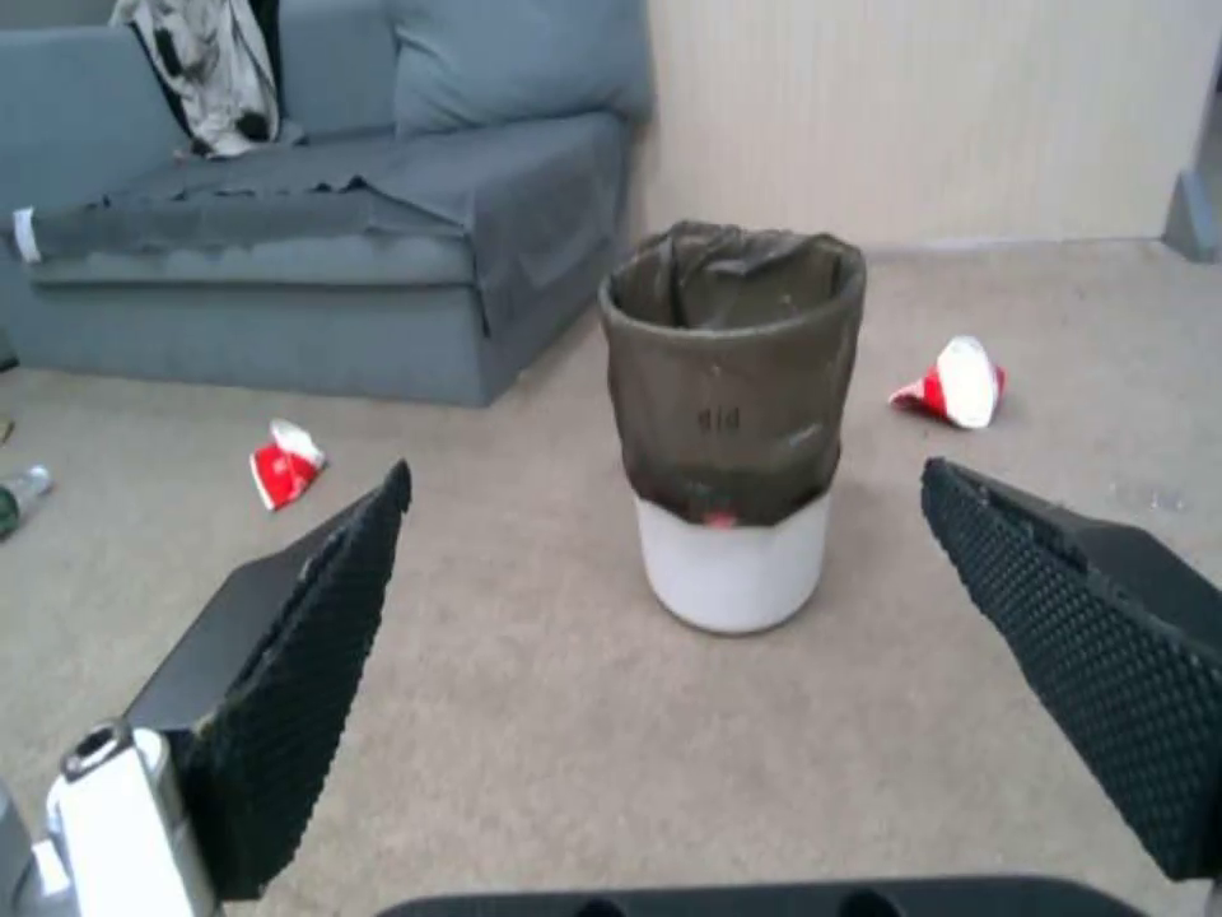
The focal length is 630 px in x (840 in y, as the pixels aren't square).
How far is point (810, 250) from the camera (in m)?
0.66
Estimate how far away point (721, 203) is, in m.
1.63
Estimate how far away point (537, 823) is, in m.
0.51
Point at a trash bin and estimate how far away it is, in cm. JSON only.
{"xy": [685, 380], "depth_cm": 55.0}
